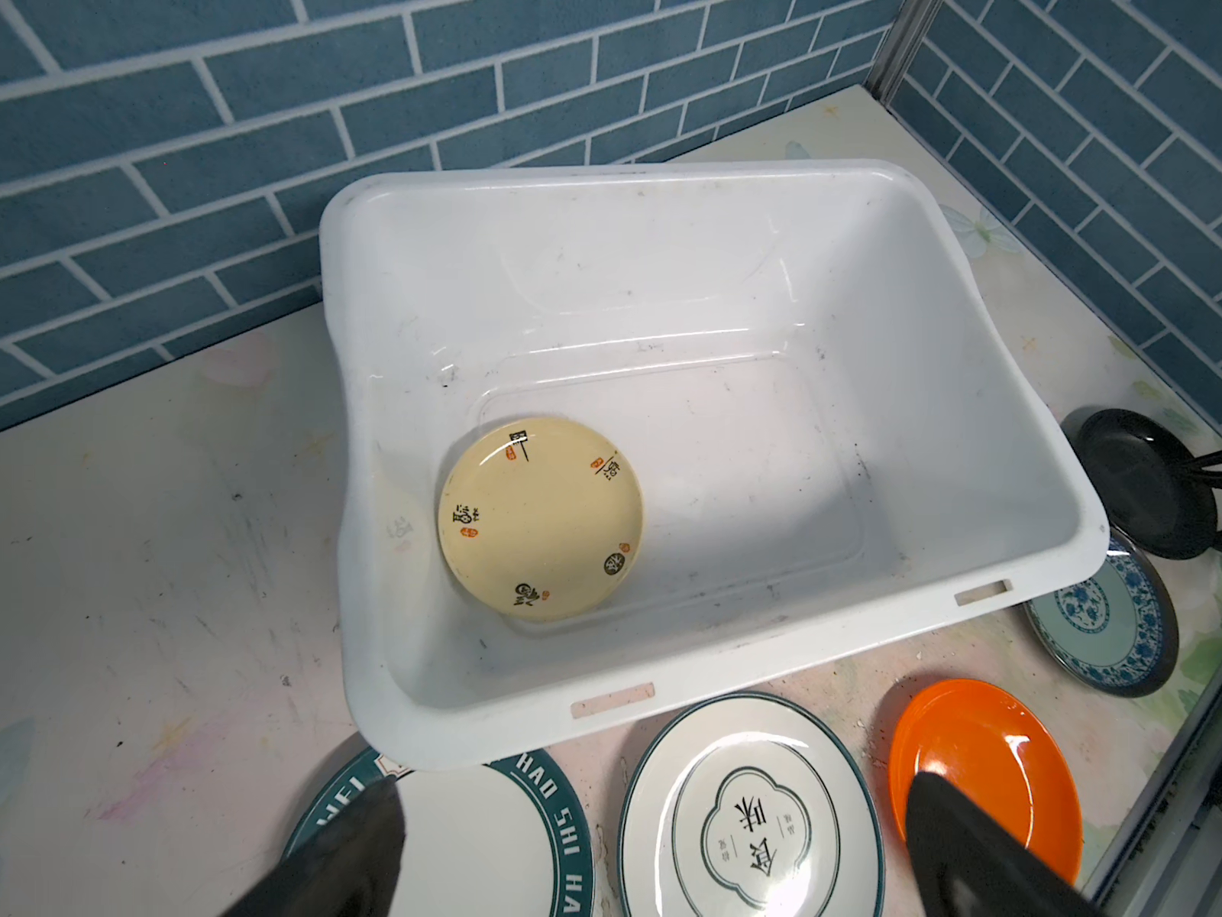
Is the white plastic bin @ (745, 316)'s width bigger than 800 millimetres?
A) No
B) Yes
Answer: A)
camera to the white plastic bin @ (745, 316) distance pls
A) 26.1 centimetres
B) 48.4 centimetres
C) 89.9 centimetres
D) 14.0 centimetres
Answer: B)
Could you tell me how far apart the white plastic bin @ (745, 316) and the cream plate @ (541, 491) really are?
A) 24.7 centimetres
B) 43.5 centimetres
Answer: A)
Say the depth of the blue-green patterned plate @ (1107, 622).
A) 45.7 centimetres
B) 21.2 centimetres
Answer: A)
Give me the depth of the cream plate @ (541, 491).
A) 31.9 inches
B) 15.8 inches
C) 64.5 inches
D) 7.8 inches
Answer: B)
